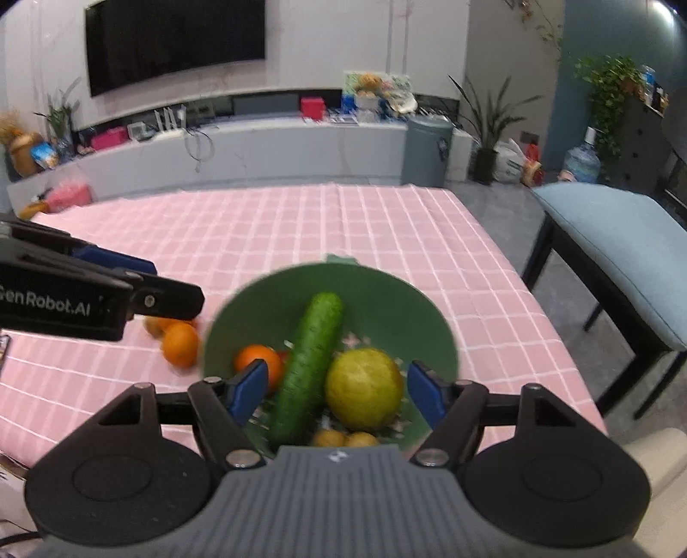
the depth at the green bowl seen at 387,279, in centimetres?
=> Maybe 29.8 cm.
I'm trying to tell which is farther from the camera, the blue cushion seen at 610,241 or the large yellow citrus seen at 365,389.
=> The blue cushion is further.
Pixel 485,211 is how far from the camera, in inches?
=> I'd say 61.4 in.
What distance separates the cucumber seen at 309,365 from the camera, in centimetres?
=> That's 25.4 cm.
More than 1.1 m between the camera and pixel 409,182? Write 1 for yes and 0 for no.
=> 1
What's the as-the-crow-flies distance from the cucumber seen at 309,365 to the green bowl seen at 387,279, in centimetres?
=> About 10.7 cm apart.
